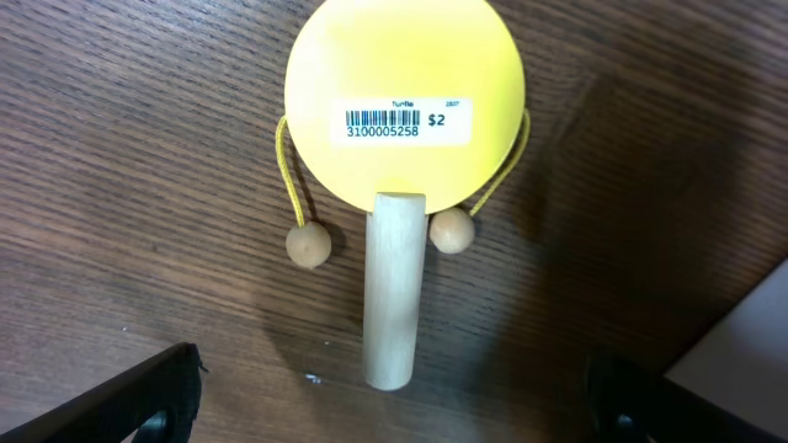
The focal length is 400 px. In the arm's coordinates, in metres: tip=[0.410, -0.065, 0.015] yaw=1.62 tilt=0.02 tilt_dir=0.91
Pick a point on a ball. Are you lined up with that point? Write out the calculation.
Ball: at (452, 223)
Where the gripper would land: (391, 330)
Offset right in the picture ≈ 0.015 m
Offset up in the picture ≈ 0.028 m
Picture right, in the arm's axes = (cos(yaw), sin(yaw)) = (cos(1.62), sin(1.62)) = (-0.049, 0.999)
Picture up, in the arm's axes = (-sin(yaw), cos(yaw)) = (-0.999, -0.049)
Move = offset right × picture right + offset up × picture up = 0.015 × (-0.049, 0.999) + 0.028 × (-0.999, -0.049) = (-0.029, 0.014) m
New position = tip + move = (0.410, -0.065) + (-0.029, 0.014) = (0.381, -0.051) m
Length of the move = √((-0.029)² + 0.014²) = 0.032 m
Lined up (within 0.02 m)? 0.032 ≥ 0.02, so no
